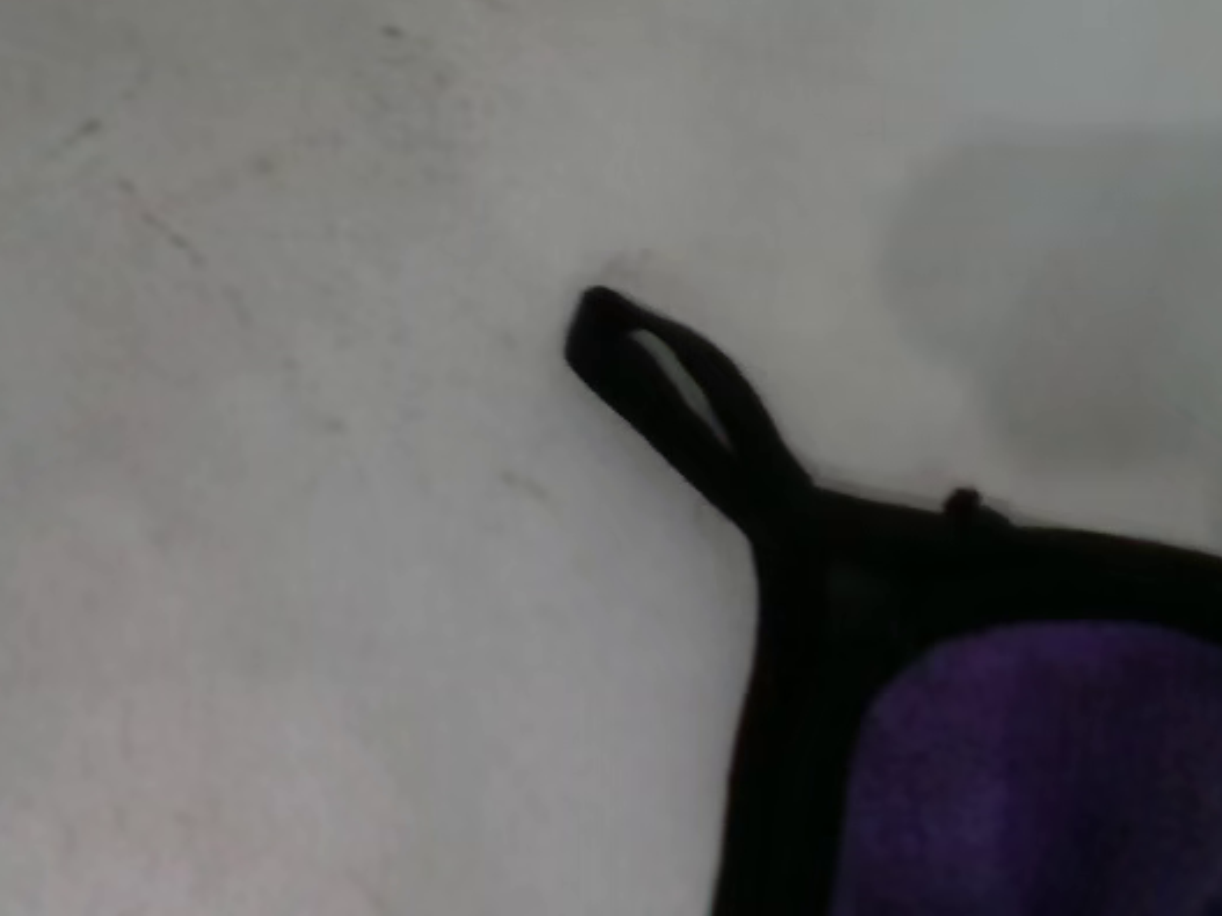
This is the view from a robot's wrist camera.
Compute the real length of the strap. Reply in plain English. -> Probably 0.046 m.
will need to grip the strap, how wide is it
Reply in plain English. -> About 0.019 m, judging by the image.
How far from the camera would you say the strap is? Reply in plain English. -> The depth is 0.228 m.
